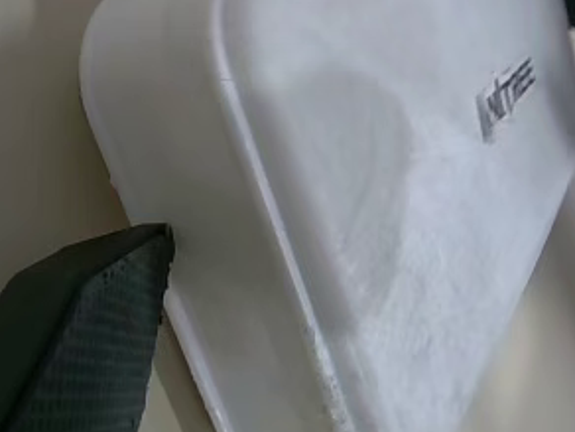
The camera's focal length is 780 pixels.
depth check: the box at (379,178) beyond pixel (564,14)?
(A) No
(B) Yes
A
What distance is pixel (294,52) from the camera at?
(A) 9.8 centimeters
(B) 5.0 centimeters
A
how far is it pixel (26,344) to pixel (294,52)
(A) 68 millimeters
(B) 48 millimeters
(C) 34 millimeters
B
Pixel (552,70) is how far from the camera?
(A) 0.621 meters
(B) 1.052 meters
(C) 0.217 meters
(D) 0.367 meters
C
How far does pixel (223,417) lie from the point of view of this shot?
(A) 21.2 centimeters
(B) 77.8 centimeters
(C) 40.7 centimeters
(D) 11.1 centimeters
D
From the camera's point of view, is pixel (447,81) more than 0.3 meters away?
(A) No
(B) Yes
A
